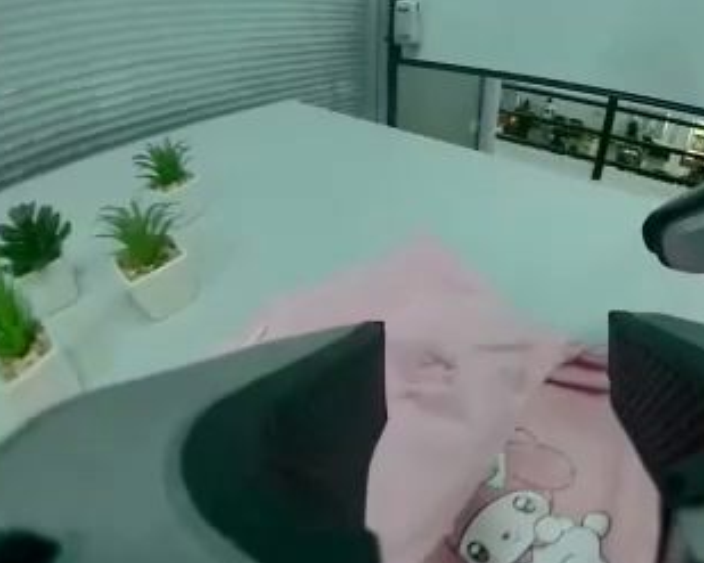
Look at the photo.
the surface at 559,96 camera range (millimeters): 1640
distance camera to the surface at 579,283 (millimeters): 272
depth reading for the surface at 497,39 (millimeters): 629
the surface at 465,349 observed depth (millimeters): 213
closer one (the surface at 504,5, the surface at 511,336): surface at 511,336
depth reading for the surface at 479,14 (millimeters): 617
Distance (the surface at 465,349, the surface at 497,39) (millimeters): 782
